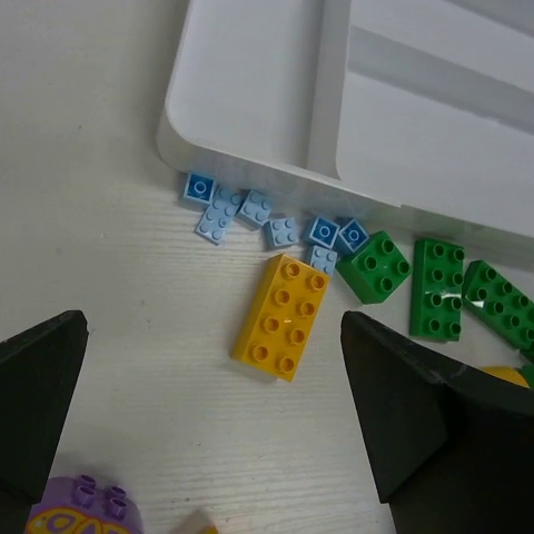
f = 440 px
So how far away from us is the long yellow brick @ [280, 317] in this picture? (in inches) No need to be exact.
9
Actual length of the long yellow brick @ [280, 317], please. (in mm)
62
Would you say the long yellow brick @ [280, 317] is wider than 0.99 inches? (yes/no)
Yes.
